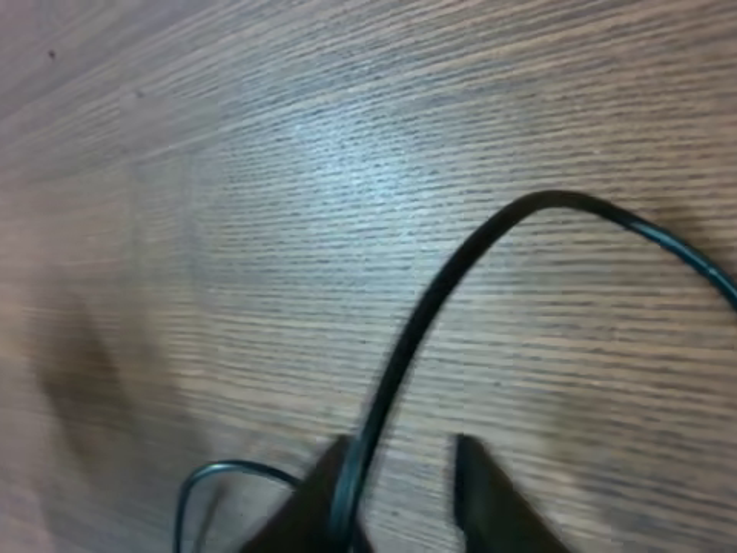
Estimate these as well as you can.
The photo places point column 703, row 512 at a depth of 10.1 cm.
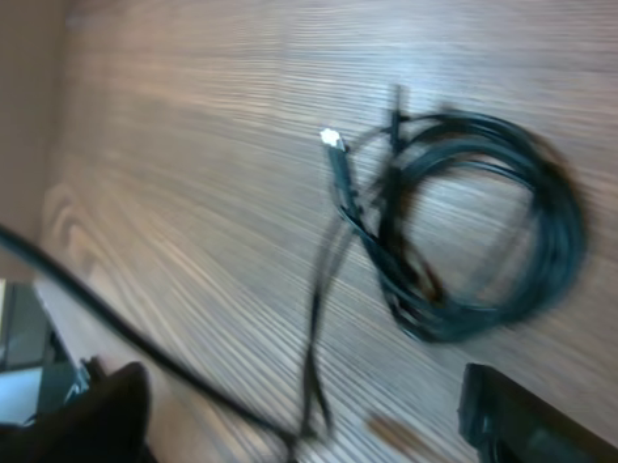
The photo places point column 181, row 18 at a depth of 42.7 cm.
